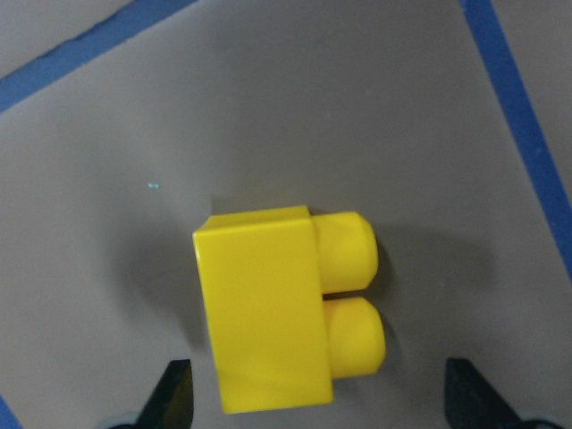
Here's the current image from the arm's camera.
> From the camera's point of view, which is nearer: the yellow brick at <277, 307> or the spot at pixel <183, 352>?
the yellow brick at <277, 307>
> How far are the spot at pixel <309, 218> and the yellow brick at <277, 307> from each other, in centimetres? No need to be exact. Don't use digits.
three centimetres
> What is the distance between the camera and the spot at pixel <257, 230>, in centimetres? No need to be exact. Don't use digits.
thirteen centimetres
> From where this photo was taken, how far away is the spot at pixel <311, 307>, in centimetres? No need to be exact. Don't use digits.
thirteen centimetres
